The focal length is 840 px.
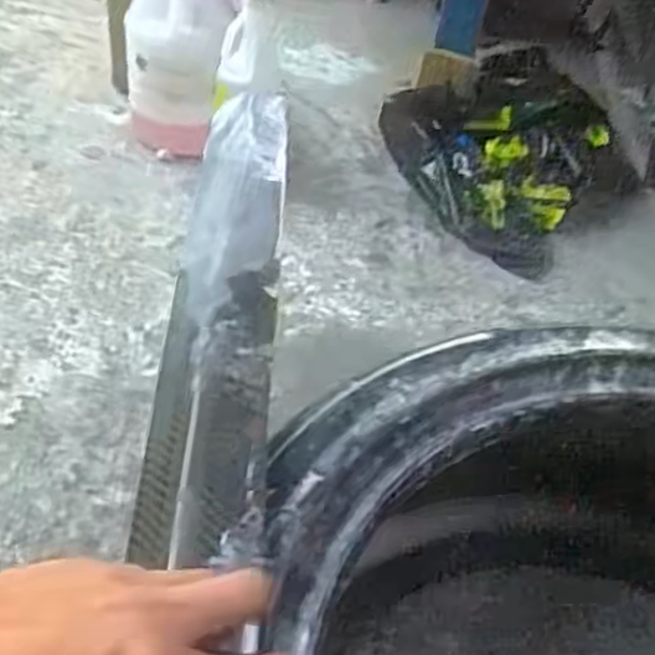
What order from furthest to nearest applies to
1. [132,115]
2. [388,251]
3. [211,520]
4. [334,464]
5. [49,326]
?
[132,115], [388,251], [49,326], [334,464], [211,520]

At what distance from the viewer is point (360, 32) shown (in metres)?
1.634

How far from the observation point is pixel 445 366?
0.578 meters

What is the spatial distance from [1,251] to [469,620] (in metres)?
0.676

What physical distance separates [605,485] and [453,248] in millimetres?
496

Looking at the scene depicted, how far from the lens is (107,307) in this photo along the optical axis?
938 mm

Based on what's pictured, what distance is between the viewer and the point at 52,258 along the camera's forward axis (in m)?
0.992

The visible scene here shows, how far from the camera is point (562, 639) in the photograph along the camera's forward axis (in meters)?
0.701

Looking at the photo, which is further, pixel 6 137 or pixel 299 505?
pixel 6 137

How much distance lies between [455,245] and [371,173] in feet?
0.608

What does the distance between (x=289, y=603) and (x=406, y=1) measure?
150.6 cm

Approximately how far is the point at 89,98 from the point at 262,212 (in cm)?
77.5

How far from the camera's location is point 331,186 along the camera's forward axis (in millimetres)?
1185

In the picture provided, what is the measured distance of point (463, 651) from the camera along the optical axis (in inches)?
27.01

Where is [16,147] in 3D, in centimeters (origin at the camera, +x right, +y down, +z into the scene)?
(-43.3, -25.2, 115.3)

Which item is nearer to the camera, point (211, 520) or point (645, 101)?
point (211, 520)

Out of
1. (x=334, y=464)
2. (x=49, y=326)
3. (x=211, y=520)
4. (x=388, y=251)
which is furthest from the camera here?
(x=388, y=251)

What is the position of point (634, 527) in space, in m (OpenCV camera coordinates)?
(0.251, 0.164, 0.693)

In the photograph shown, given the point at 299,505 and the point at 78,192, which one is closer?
the point at 299,505

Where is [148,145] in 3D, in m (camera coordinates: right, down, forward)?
(-0.263, -0.267, 1.218)

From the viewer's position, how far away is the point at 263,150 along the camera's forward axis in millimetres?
712

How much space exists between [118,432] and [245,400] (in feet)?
1.104

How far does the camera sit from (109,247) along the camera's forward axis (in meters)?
1.028
